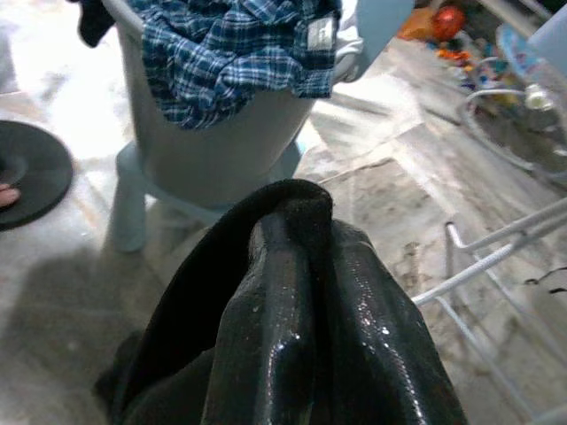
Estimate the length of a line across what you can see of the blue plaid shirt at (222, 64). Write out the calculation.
Real size ≈ 19.0 cm
Opposite edges: (144, 64), (333, 64)
Size in the image = 333 − 144 = 189 px
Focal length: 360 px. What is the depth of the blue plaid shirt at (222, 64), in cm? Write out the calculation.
Depth = focal length × real size ÷ size in the image = 360 × 19.0 ÷ 189 = 36.2 cm
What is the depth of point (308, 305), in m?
0.063
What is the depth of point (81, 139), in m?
0.938
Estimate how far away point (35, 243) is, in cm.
76.9
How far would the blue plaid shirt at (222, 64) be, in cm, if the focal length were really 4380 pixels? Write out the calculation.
Depth = focal length × real size ÷ size in the image = 4380 × 19.0 ÷ 189 = 440.3 cm
